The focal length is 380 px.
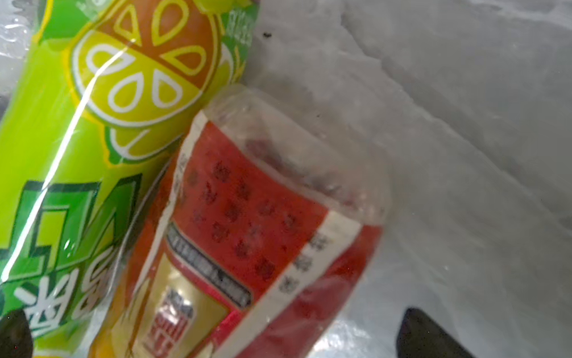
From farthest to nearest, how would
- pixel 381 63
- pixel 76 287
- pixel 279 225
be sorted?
pixel 381 63 > pixel 76 287 > pixel 279 225

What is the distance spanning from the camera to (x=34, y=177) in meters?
0.100

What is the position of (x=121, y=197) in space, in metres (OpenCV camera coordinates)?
(-0.051, 0.005, 0.113)

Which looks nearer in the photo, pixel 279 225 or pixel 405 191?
pixel 279 225

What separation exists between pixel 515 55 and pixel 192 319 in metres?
0.122

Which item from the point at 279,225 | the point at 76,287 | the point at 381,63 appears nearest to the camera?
the point at 279,225

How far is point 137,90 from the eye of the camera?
9.8 cm

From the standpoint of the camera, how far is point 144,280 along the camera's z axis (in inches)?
4.15

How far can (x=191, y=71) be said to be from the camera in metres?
0.103

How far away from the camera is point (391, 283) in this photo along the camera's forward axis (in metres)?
0.148

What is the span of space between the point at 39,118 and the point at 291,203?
74 mm

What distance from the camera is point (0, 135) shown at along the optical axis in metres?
0.104

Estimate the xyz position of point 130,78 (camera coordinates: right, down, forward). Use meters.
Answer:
(-0.042, -0.025, 0.096)

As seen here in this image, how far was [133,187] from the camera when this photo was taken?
11.4cm

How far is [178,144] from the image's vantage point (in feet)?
0.377

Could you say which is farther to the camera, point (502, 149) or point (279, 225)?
point (502, 149)

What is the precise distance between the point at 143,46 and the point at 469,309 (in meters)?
0.127

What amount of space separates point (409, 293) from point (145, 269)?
89 millimetres

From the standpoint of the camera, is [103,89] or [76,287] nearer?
[103,89]

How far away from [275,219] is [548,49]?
100mm

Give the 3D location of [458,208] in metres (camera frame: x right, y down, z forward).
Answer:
(0.054, 0.007, 0.141)

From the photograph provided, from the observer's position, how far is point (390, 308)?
0.149 m

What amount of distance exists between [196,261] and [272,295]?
0.020 m
